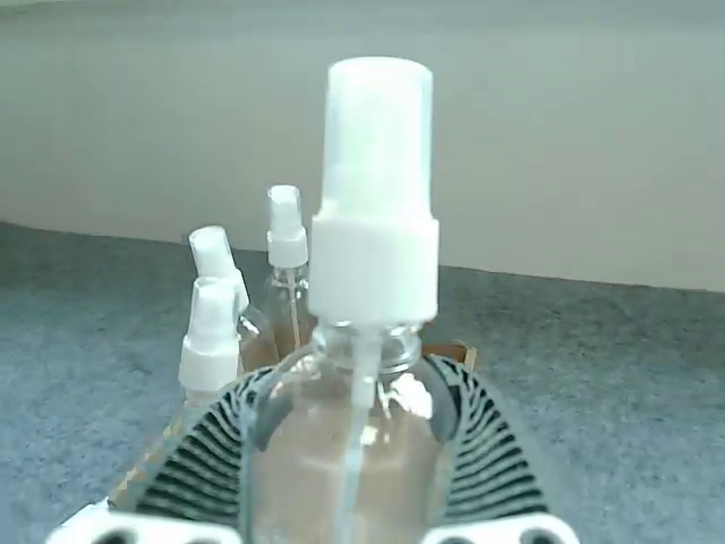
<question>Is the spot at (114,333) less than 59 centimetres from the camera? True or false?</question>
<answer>True</answer>
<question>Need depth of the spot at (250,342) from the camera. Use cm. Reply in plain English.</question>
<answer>The spot at (250,342) sits 27.0 centimetres from the camera.</answer>
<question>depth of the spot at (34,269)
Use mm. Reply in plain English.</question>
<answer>The spot at (34,269) is at a depth of 536 millimetres.</answer>
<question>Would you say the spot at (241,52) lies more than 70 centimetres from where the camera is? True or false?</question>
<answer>False</answer>
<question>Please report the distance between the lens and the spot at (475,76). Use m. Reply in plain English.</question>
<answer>The distance from the camera to the spot at (475,76) is 0.399 metres.</answer>
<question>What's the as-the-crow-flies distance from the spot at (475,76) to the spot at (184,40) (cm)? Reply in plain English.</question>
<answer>The estimated distance from the spot at (184,40) to the spot at (475,76) is 25.7 centimetres.</answer>
